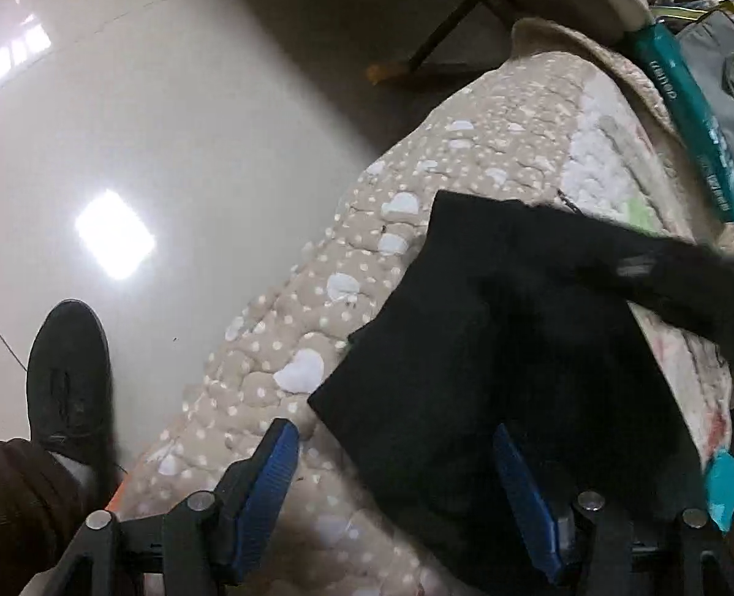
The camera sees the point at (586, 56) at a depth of 32.6 centimetres.
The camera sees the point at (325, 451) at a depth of 11.8 centimetres.
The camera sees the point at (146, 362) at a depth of 36.7 centimetres.
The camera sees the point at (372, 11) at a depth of 64.7 centimetres.
